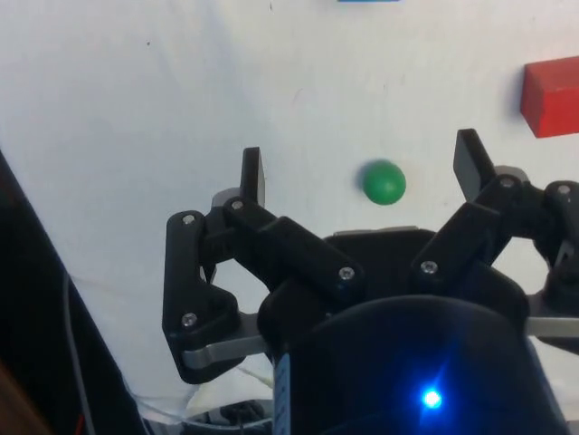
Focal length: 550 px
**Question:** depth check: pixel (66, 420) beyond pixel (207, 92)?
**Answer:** Yes

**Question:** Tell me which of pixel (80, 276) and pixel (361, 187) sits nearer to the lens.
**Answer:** Pixel (361, 187)

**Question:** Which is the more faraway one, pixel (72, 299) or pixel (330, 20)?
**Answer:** Pixel (72, 299)

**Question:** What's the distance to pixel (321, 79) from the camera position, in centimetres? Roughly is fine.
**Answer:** 51 centimeters

